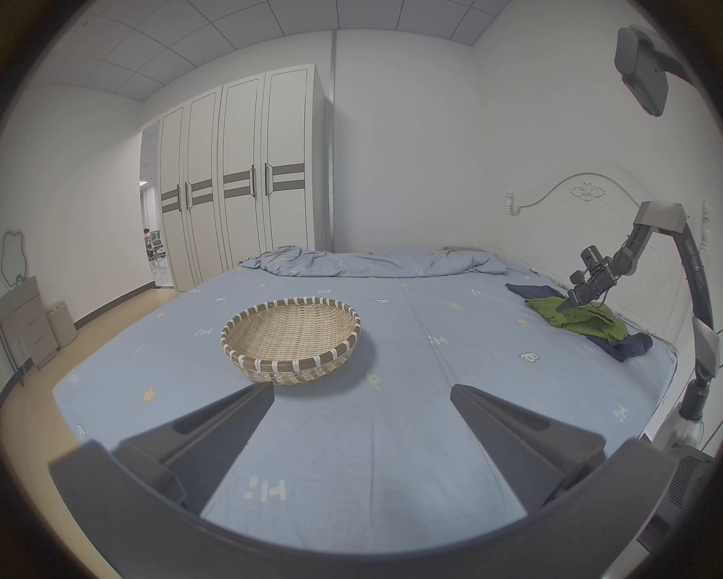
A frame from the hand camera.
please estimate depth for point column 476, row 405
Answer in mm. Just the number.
67
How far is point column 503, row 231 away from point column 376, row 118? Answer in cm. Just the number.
151.8
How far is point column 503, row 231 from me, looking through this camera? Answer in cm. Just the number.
134.8
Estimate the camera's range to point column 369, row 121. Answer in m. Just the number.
1.471
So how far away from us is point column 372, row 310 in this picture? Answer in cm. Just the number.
59.3
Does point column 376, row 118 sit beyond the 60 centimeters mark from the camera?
Yep
